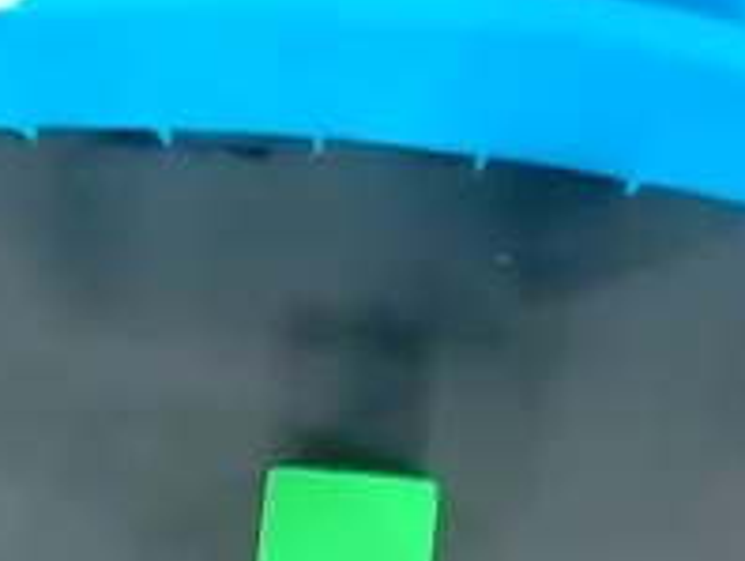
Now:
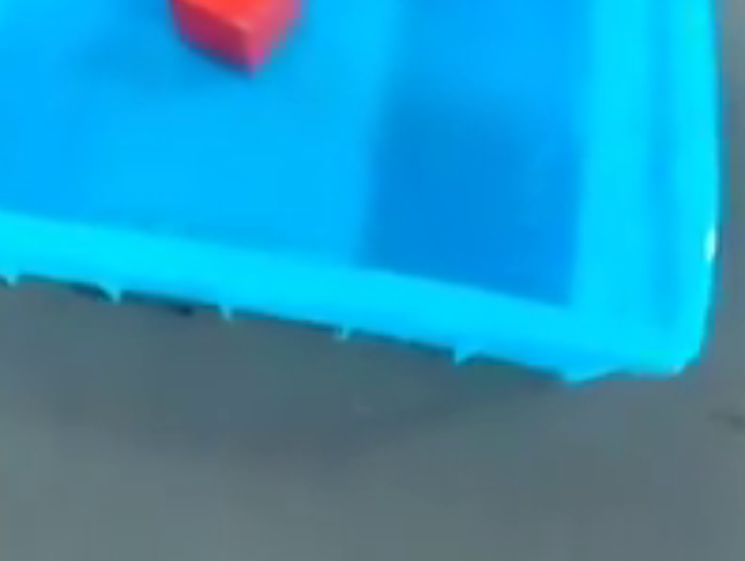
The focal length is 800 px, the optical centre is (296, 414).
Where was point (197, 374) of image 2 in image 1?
[278, 231]
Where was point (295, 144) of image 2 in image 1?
out of view
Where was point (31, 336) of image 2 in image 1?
[55, 205]
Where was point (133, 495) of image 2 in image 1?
[199, 401]
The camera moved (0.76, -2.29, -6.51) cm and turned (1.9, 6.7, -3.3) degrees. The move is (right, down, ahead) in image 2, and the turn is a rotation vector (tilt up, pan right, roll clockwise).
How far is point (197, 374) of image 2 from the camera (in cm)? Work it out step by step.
Same point in image 1: (278, 231)
Lens distortion: small
With the camera's turn undone = (278, 231) rotated by (-1.9, -6.7, 3.3) degrees = (194, 254)
Disparity in y = 254 − 374 = -120 px
Pixels from centre = 254 − 414 = -160 px
Depth = (focal length × move down − pixels from centre × move ahead) ÷ disparity = (800 × (-2.29) − (-160) × (-6.51)) ÷ (-120) = (-1832 − 1041.6) ÷ (-120) = -2873.6 ÷ (-120) = 23.9 cm
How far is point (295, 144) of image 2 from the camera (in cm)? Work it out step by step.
Same point in image 1: out of view, so can't triangulate
Depth by eye ≈ 23.7 cm
